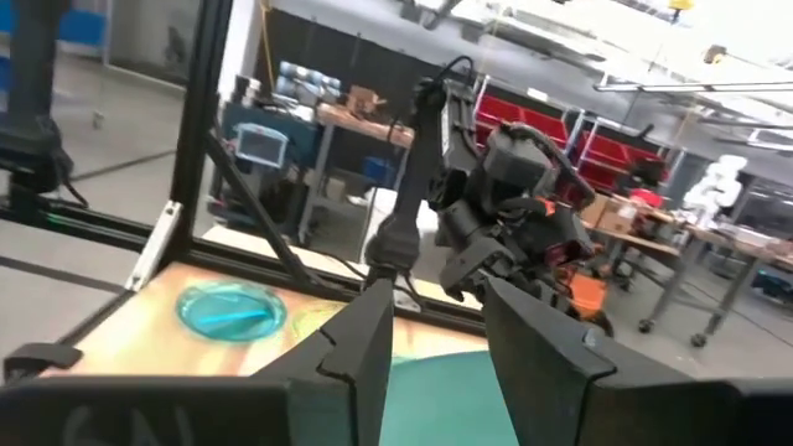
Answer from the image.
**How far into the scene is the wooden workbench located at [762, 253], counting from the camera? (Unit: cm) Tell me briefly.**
Maybe 302.5 centimetres.

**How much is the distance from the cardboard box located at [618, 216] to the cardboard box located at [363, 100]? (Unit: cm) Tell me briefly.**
roughly 210.5 centimetres

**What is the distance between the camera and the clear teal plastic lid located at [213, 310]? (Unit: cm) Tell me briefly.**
58.4 centimetres, roughly.

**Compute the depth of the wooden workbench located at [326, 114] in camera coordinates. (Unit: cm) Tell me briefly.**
The camera is 260.0 centimetres from the wooden workbench located at [326, 114].

